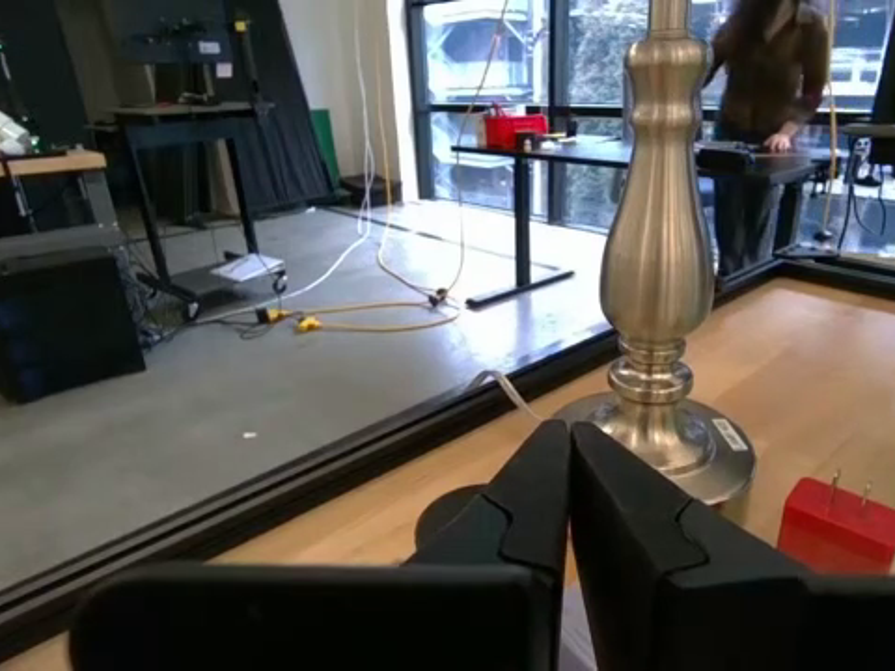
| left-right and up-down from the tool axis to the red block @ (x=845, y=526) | 0.137 metres to the right and 0.110 metres down. |
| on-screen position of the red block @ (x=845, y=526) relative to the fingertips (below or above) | Below. |
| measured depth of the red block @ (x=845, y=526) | 0.261 metres. |
